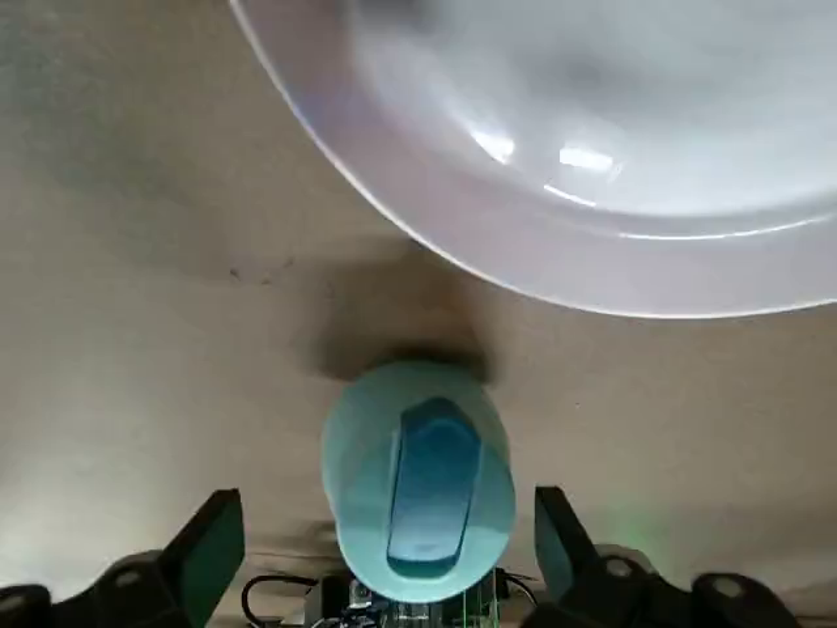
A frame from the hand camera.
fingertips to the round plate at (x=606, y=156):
11 centimeters.
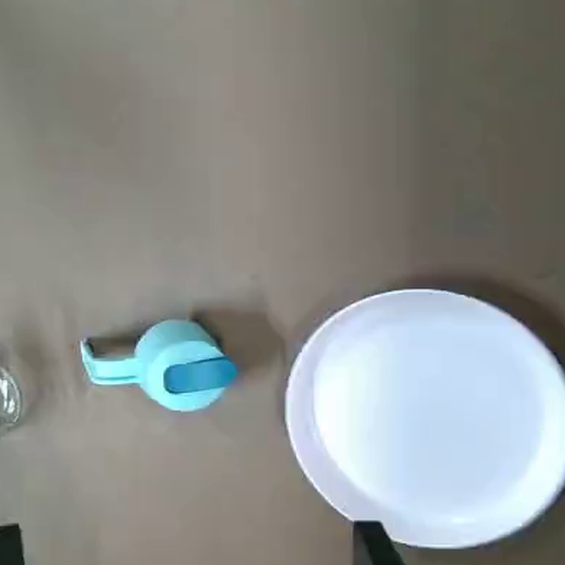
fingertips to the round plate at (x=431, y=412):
28 centimeters.
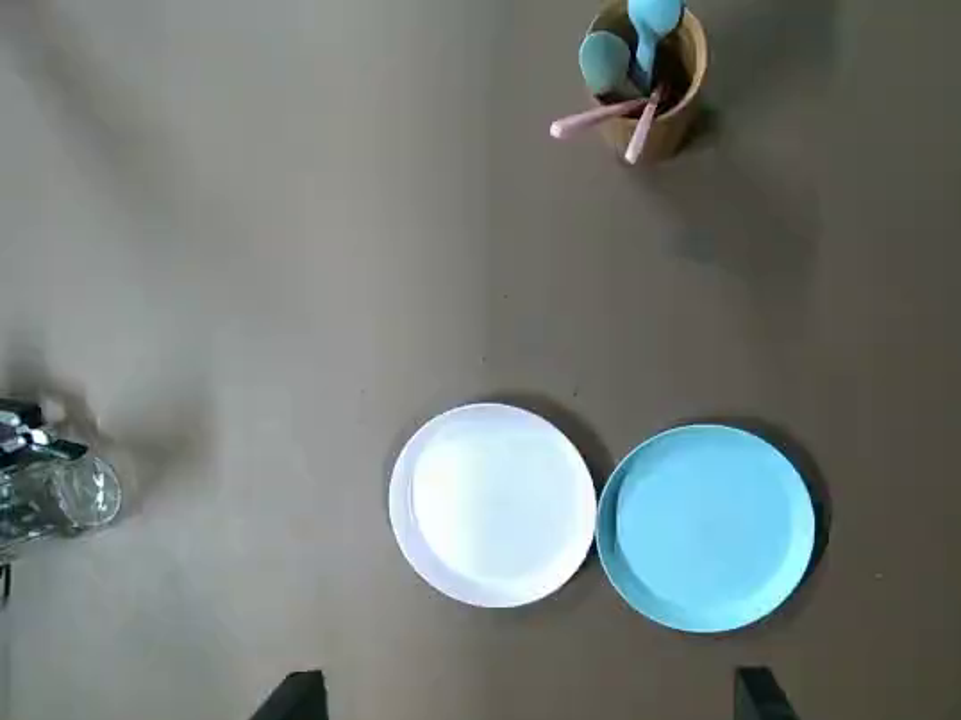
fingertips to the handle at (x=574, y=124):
32 centimeters.
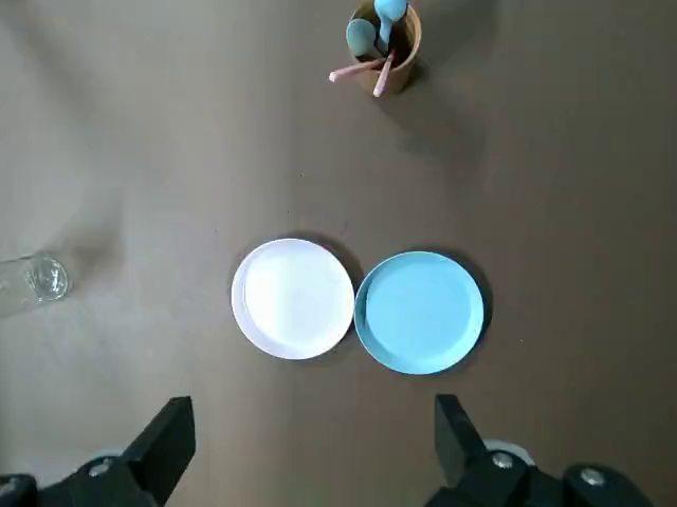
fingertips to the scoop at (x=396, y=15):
41 centimeters.
